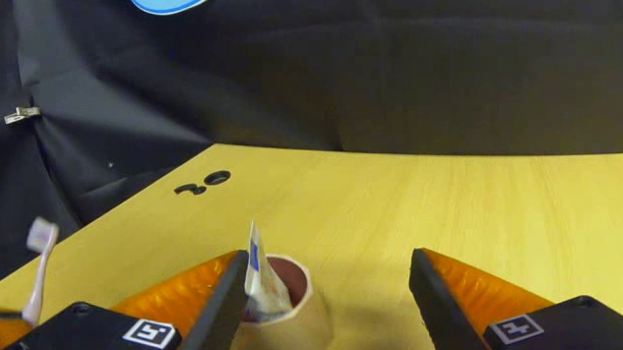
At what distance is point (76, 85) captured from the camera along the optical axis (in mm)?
612

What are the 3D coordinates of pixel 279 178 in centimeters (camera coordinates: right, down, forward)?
(-5.6, 0.8, 54.9)

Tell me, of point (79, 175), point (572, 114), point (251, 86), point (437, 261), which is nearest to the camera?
point (437, 261)

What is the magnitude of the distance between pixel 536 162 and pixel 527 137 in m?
0.053

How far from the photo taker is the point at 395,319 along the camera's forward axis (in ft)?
0.870

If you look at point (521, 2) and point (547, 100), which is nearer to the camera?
point (521, 2)

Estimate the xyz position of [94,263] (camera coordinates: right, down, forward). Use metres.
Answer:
(-0.347, 0.183, 0.409)

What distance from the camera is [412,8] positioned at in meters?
0.317

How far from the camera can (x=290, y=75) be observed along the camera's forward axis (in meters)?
0.467

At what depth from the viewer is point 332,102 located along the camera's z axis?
19.11 inches

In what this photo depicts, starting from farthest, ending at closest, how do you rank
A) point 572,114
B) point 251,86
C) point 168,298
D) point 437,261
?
1. point 251,86
2. point 572,114
3. point 437,261
4. point 168,298

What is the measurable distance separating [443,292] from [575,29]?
386mm

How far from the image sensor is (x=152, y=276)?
0.382 meters

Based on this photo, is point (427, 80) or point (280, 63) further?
point (280, 63)

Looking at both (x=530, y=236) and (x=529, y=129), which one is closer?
(x=530, y=236)

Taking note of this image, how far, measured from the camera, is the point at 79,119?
64.4 centimetres

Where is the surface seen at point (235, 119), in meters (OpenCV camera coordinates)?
(-0.150, -0.120, 0.600)

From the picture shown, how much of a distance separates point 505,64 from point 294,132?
0.380 meters

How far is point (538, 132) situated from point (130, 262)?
64.6 cm

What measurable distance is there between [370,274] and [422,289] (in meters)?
0.205

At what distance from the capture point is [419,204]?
0.411 meters

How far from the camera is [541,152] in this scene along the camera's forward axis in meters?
0.404

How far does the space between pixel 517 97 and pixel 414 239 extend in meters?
0.255
